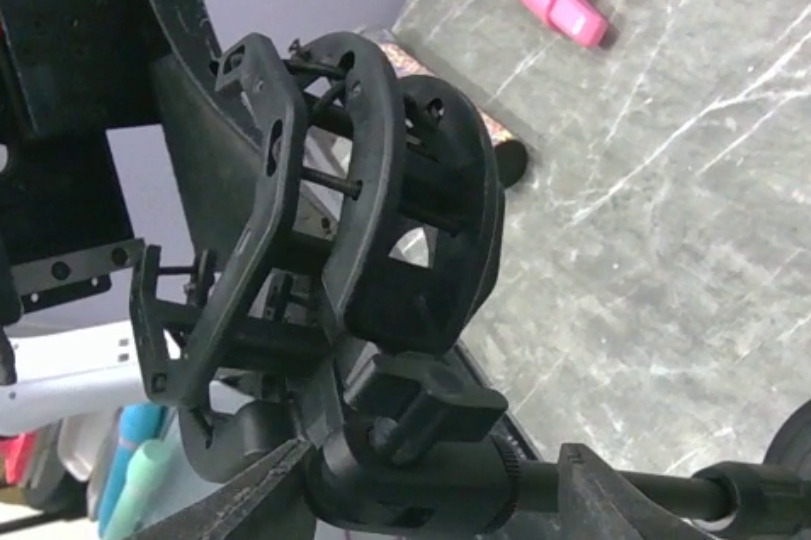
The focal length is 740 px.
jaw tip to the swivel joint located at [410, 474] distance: 0.5 in
